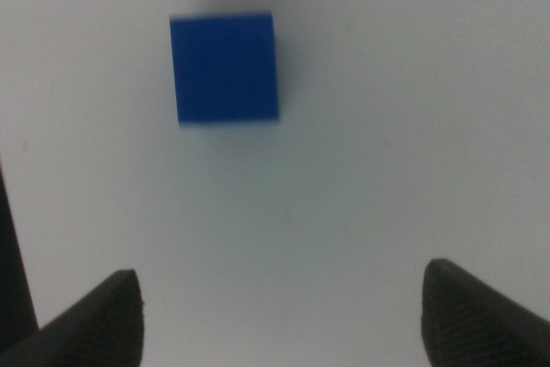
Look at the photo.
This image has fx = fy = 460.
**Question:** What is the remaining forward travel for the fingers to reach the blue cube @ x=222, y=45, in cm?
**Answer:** about 13 cm

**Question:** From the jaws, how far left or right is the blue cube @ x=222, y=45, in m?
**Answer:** 0.03 m left

